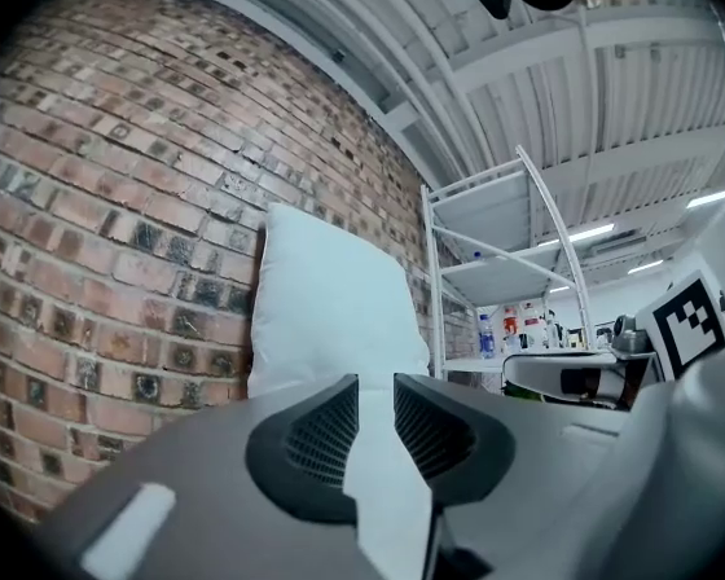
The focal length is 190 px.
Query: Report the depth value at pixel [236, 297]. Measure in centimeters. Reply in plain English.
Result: Looking through the camera, pixel [236, 297] is about 34.6cm away.
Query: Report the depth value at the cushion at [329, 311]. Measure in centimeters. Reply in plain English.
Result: Looking through the camera, the cushion at [329, 311] is about 27.1cm away.
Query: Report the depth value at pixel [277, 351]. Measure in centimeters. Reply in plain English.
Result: Looking through the camera, pixel [277, 351] is about 22.0cm away.
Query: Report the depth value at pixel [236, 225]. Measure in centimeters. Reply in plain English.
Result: Looking through the camera, pixel [236, 225] is about 36.1cm away.
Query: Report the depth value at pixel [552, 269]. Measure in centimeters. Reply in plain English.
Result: Looking through the camera, pixel [552, 269] is about 73.1cm away.
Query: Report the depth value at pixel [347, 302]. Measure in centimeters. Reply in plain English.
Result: Looking through the camera, pixel [347, 302] is about 29.7cm away.
